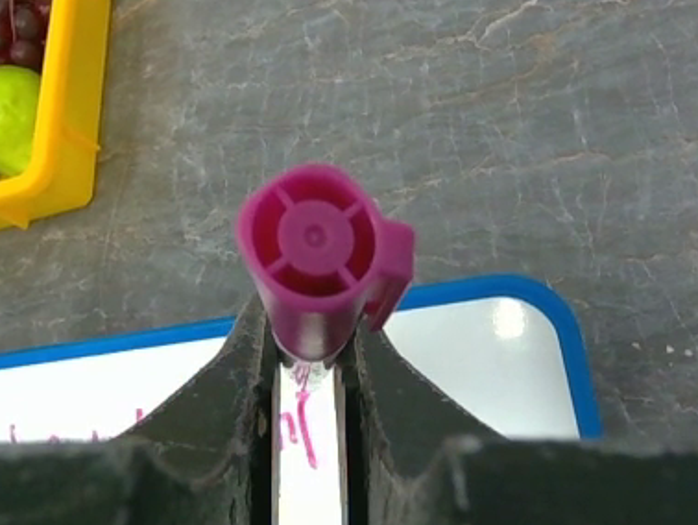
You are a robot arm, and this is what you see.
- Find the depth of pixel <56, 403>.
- About 27.0cm.
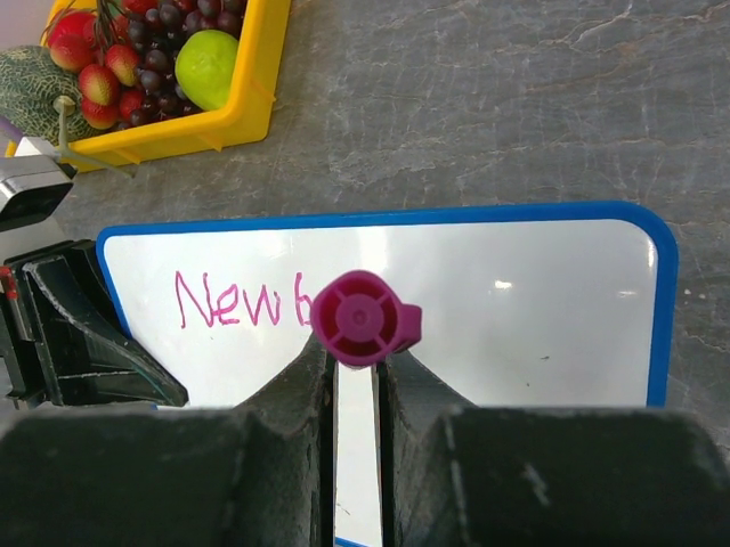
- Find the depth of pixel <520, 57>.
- About 33.8cm.
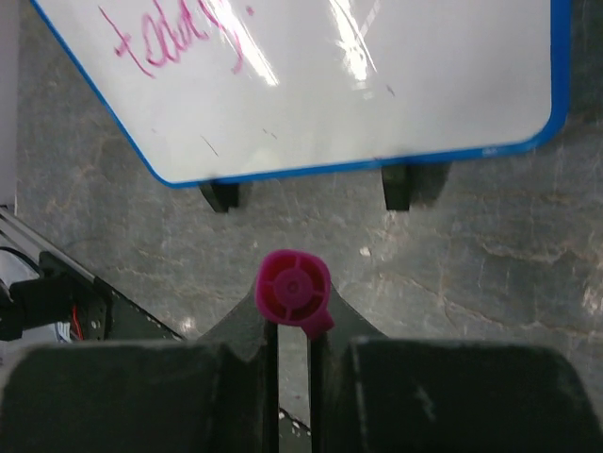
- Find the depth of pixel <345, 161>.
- About 22.2cm.
